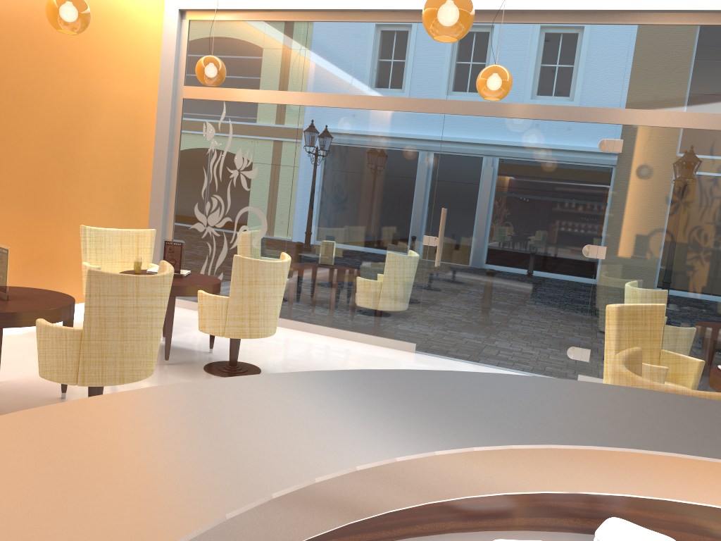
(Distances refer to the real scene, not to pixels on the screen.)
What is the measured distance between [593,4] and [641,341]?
3140mm

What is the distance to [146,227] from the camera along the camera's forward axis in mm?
7590

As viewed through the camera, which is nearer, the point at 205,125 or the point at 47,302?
the point at 47,302

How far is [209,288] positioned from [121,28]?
3358 millimetres

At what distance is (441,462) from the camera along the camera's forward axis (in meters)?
1.13

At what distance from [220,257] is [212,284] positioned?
207cm

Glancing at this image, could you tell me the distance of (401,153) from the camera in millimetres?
6536

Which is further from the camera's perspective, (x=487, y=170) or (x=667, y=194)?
(x=487, y=170)

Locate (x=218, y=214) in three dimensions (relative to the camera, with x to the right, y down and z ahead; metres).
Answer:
(-1.67, -0.66, 7.35)

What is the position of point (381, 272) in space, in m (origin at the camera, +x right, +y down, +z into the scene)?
(0.22, 0.03, 6.70)

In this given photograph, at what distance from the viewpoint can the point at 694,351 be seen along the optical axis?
5.70m

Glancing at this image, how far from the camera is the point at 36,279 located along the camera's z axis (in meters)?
6.17

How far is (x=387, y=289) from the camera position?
6690mm

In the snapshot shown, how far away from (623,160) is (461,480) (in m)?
5.35

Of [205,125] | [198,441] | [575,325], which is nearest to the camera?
[198,441]

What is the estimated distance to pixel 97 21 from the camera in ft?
21.1

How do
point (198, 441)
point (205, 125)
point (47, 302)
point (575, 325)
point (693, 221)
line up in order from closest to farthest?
1. point (198, 441)
2. point (47, 302)
3. point (693, 221)
4. point (575, 325)
5. point (205, 125)

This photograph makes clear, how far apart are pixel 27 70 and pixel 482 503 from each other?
5.96 m

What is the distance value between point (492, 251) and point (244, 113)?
127 inches

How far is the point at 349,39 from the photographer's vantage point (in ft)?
21.8

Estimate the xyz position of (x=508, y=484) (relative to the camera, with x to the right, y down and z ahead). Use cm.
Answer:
(29, 41, 121)

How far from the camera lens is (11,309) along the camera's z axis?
3647mm

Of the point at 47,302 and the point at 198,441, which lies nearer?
the point at 198,441
